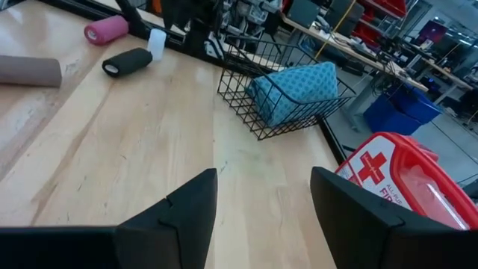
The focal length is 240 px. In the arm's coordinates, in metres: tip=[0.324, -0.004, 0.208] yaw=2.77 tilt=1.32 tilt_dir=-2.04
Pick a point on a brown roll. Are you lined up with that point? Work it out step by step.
Brown roll: pixel (24, 70)
Where the gripper would land if lowered vertically: below the image
Gap right in the image ≈ -0.277 m
Gap up in the image ≈ 0.246 m
Image right, in the arm's axes = (cos(yaw), sin(yaw)) = (cos(2.77), sin(2.77)) = (-0.932, 0.363)
Image up, in the arm's axes = (-sin(yaw), cos(yaw)) = (-0.363, -0.932)
Move = gap right × image right + gap up × image up = -0.277 × (-0.932, 0.363) + 0.246 × (-0.363, -0.932) = (0.169, -0.330) m
Target = tip + move = (0.324, -0.004) + (0.169, -0.330) = (0.493, -0.334) m
Distance to move = √(0.169² + (-0.330)²) = 0.371 m
Lined up (within 0.02 m)? 0.371 ≥ 0.02, so no
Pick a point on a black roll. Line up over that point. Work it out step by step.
Black roll: pixel (128, 62)
Where the gripper would land if lowered vertically: below the image
Gap right in the image ≈ -0.180 m
Gap up in the image ≈ 0.368 m
Image right, in the arm's axes = (cos(yaw), sin(yaw)) = (cos(2.77), sin(2.77)) = (-0.932, 0.363)
Image up, in the arm's axes = (-sin(yaw), cos(yaw)) = (-0.363, -0.932)
Move = gap right × image right + gap up × image up = -0.180 × (-0.932, 0.363) + 0.368 × (-0.363, -0.932) = (0.034, -0.408) m
Target = tip + move = (0.324, -0.004) + (0.034, -0.408) = (0.358, -0.412) m
Distance to move = √(0.034² + (-0.408)²) = 0.409 m
Lined up before the move (within 0.02 m)? 0.409 ≥ 0.02, so no
